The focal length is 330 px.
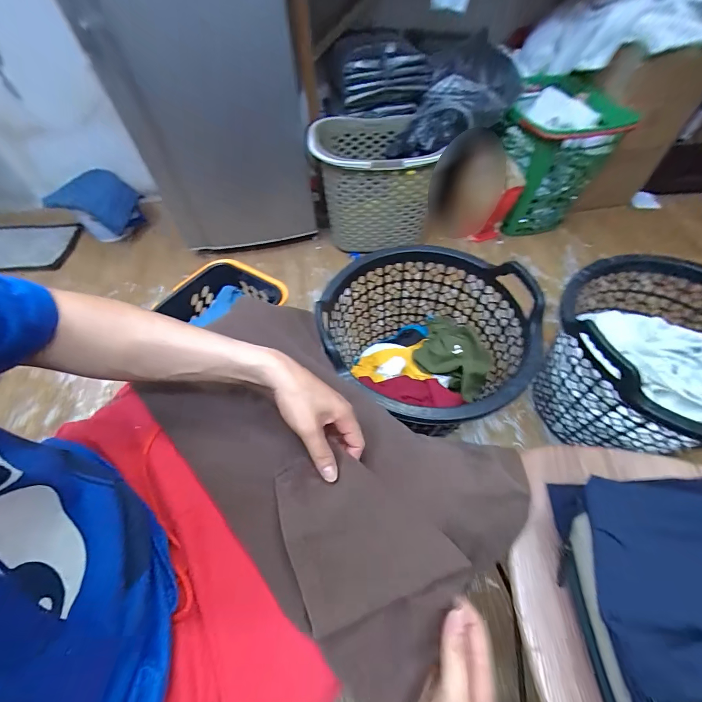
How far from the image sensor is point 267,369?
34.9 cm

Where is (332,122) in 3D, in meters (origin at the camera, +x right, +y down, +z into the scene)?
(-0.065, -0.814, 1.193)

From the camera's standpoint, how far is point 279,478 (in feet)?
1.19

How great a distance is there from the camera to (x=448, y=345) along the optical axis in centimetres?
89.5

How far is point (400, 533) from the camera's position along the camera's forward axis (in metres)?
0.33

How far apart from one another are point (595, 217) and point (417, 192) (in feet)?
3.26

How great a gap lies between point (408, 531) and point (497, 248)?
1313 mm

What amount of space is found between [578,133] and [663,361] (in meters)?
0.77

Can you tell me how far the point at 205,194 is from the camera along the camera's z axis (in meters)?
1.15

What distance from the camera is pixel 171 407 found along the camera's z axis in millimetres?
407

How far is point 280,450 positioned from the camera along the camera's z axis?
1.239 feet

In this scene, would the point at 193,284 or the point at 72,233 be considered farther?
the point at 72,233

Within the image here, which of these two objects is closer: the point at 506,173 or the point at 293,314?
the point at 293,314

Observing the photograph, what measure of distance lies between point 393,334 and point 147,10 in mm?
935

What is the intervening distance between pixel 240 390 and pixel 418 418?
31.5cm

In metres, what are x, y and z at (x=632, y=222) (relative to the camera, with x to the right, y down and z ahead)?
(1.300, -0.592, 1.543)

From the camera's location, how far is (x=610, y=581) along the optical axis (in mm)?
331

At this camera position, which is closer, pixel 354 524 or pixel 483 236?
pixel 354 524

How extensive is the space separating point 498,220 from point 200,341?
4.337 feet

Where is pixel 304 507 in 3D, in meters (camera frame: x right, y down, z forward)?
(-0.047, 0.159, 0.339)

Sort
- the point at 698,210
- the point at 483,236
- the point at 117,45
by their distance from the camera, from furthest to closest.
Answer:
the point at 698,210 > the point at 483,236 > the point at 117,45

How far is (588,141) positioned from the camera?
1.07 meters

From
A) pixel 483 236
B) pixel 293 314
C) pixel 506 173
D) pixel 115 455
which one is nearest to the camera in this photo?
pixel 115 455
